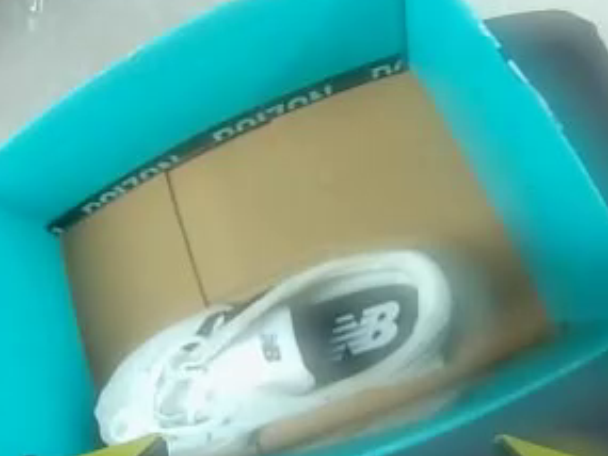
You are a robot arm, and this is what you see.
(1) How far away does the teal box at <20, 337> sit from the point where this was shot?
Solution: I'd estimate 31.0 centimetres.
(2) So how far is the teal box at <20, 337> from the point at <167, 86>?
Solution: ~23.3 centimetres
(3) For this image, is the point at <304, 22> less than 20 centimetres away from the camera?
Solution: No
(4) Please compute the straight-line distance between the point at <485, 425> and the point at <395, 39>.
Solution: Best guess: 32.4 centimetres.
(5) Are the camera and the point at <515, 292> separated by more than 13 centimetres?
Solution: Yes
